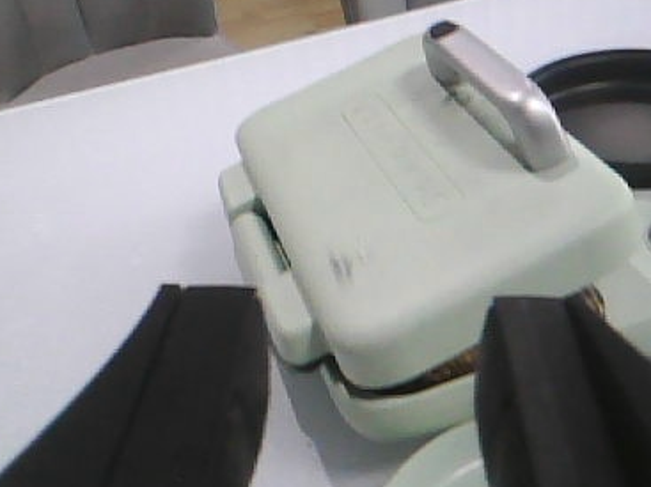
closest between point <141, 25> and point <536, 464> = point <536, 464>
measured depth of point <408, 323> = 15.8 inches
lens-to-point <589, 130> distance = 23.3 inches
